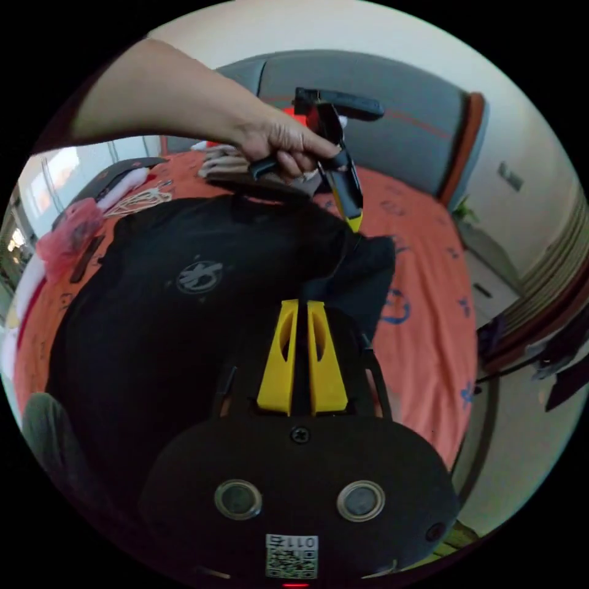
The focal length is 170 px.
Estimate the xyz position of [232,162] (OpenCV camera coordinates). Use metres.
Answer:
(-0.192, -0.414, 0.401)

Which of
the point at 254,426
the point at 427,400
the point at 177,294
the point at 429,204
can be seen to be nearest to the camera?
the point at 254,426

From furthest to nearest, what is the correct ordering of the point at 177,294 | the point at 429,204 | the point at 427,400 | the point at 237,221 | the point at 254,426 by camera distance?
the point at 429,204, the point at 237,221, the point at 177,294, the point at 427,400, the point at 254,426

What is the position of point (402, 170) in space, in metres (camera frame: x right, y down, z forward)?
(0.523, -0.641, 0.607)

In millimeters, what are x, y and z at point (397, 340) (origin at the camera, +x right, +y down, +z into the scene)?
(165, 64, 247)

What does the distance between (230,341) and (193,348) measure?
0.06 meters

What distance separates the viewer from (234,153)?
37.3 centimetres

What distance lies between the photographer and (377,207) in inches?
18.43

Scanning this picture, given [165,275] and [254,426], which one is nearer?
[254,426]

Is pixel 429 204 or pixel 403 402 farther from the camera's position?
pixel 429 204

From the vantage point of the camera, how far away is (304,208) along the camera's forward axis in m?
0.39

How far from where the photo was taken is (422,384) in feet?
0.67

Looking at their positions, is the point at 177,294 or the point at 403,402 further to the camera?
the point at 177,294

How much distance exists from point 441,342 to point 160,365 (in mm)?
464

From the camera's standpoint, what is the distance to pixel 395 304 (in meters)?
0.28

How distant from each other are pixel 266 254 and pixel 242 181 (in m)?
0.33

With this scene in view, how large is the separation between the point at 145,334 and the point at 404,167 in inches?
43.98

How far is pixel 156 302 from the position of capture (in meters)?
0.25

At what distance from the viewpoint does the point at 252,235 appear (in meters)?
0.35

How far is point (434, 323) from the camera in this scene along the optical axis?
0.858ft

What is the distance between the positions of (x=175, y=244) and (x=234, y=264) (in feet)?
0.57

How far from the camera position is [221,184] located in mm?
478

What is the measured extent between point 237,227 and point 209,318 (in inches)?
9.17
